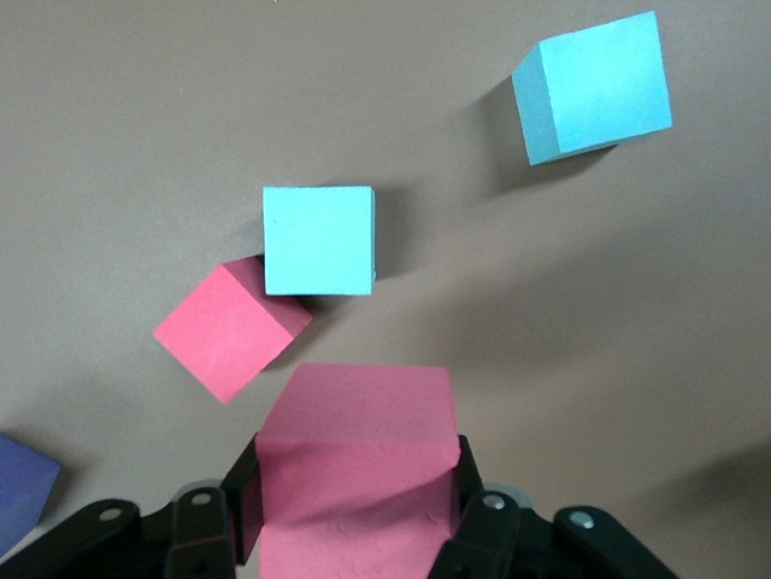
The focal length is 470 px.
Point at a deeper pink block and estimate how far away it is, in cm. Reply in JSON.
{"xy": [229, 328], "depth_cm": 26.6}
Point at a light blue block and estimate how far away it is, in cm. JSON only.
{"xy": [590, 87], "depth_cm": 24.3}
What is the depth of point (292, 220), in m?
0.254
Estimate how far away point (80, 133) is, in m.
0.307
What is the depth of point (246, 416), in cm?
33.8
